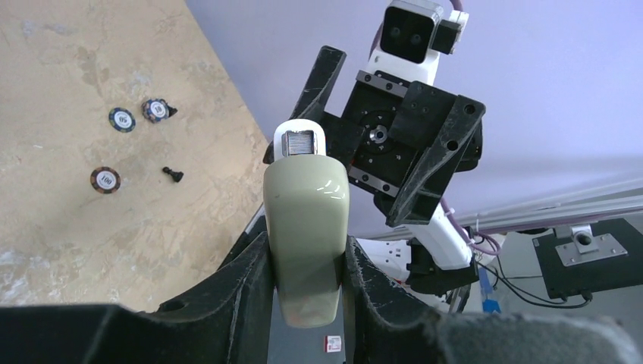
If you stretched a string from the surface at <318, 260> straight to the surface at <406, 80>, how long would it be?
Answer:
roughly 20.7 centimeters
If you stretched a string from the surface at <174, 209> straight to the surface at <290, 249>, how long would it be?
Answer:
roughly 51.1 centimeters
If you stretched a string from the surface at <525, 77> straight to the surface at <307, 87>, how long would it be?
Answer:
roughly 56.9 centimeters
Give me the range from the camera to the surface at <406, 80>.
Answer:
roughly 27.6 centimeters
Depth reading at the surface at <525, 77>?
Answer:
roughly 63.5 centimeters
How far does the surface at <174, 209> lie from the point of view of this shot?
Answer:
roughly 56.0 centimeters
